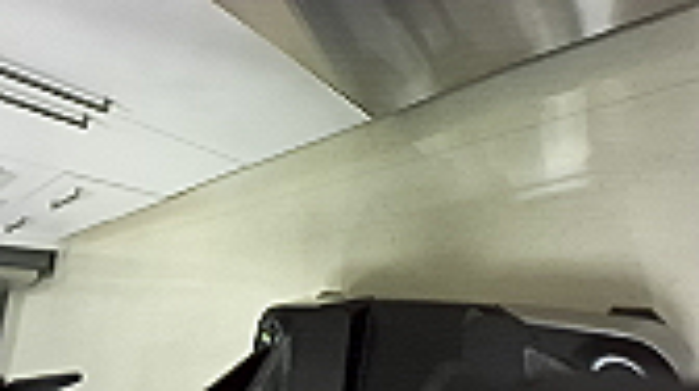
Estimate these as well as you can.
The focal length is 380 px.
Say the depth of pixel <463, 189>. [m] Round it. 0.86 m
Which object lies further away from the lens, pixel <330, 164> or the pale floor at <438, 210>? pixel <330, 164>
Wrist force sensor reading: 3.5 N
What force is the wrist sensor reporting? The wrist sensor is reporting a force of 3.5 N.
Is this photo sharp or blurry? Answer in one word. Blurry
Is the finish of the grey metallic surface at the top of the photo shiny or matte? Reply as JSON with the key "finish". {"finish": "shiny"}
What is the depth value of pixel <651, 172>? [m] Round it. 0.68 m
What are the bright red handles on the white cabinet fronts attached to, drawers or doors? The handles are dark, not red.
